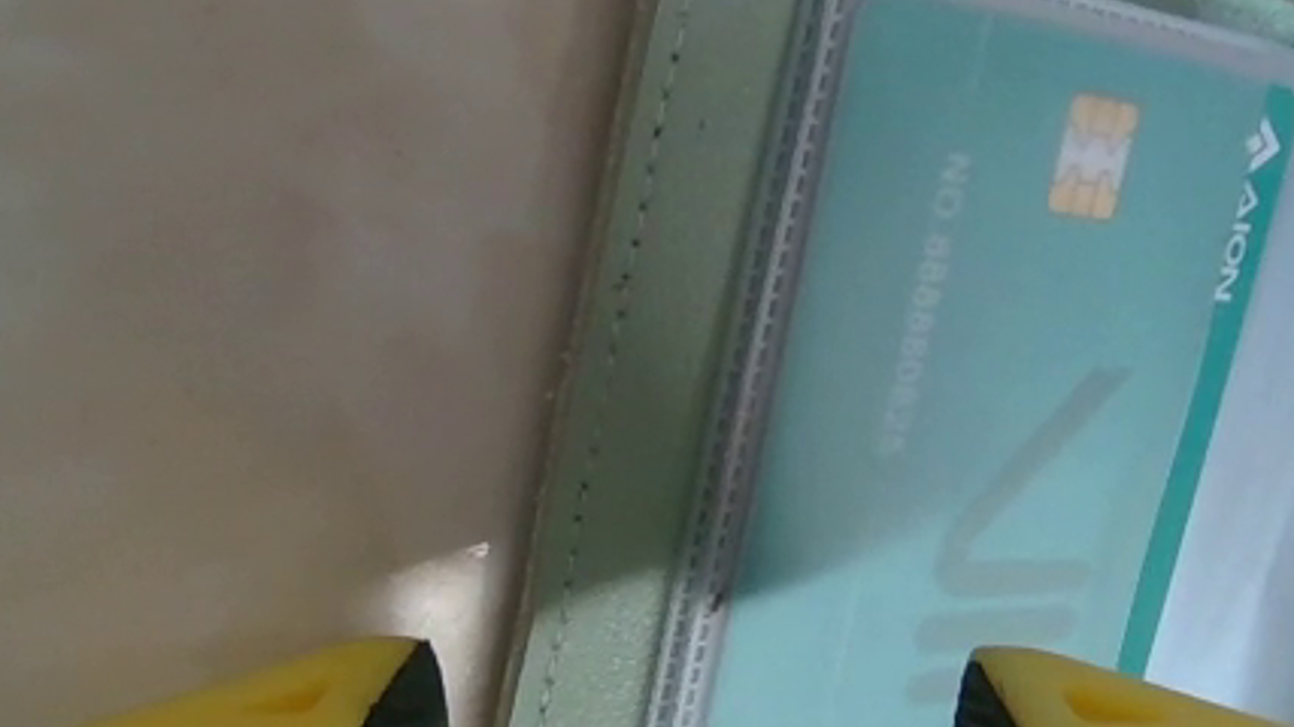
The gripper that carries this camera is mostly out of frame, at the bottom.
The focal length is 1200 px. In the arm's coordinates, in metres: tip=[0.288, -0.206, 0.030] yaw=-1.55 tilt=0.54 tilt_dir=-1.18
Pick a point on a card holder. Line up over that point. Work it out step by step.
Card holder: at (619, 437)
Spot straight below the gripper: (629, 623)
Error right in the picture ≈ 0.001 m
Error up in the picture ≈ 0.017 m
Picture right, in the arm's axes = (cos(yaw), sin(yaw)) = (cos(-1.55), sin(-1.55)) = (0.021, -1.000)
Picture up, in the arm's axes = (-sin(yaw), cos(yaw)) = (1.000, 0.021)
Move = error right × picture right + error up × picture up = 0.001 × (0.021, -1.000) + 0.017 × (1.000, 0.021) = (0.017, -0.001) m
Goal = tip + move = (0.288, -0.206) + (0.017, -0.001) = (0.305, -0.207) m
Length of the move = √(0.017² + (-0.001)²) = 0.017 m
Lined up already (within 0.02 m)? 0.017 < 0.02, so yes
